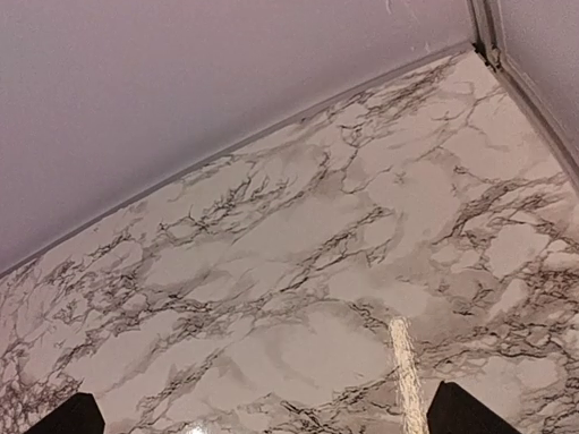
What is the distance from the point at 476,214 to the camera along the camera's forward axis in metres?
0.320

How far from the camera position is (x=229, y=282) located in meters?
0.410

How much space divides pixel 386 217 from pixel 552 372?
0.667 feet

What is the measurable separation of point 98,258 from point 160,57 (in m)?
0.321

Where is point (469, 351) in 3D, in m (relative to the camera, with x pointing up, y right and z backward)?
(-0.102, 0.139, -0.266)

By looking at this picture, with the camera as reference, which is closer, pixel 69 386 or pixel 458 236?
pixel 458 236

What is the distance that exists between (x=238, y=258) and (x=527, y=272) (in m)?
0.288

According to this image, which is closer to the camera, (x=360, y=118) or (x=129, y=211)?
(x=360, y=118)

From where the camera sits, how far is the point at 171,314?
0.424 meters

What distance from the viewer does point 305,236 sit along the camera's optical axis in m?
0.396

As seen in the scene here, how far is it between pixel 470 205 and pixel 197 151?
0.385 meters

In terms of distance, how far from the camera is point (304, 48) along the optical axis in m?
0.448

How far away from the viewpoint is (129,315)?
45.5 centimetres

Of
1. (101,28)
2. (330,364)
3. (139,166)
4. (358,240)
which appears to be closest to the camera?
(330,364)

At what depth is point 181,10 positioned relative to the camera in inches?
15.40

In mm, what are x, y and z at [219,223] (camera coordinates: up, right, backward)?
(-8, -84, -465)

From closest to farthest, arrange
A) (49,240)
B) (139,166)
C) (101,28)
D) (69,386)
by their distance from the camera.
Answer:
(101,28) → (69,386) → (139,166) → (49,240)

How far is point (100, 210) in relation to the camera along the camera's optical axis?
63.6 cm

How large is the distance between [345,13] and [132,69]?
0.270 meters

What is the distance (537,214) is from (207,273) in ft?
1.125

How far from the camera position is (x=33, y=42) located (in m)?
0.381

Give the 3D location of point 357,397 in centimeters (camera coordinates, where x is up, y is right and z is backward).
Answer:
(-14.3, 5.6, -28.8)
